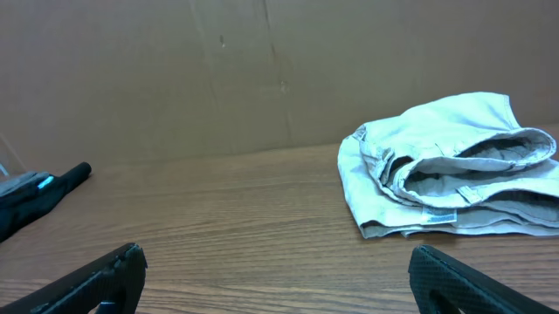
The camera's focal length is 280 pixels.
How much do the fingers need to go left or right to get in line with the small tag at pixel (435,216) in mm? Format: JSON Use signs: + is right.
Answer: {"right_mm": 183}
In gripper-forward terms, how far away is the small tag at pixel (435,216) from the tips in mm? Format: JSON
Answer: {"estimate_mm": 199}
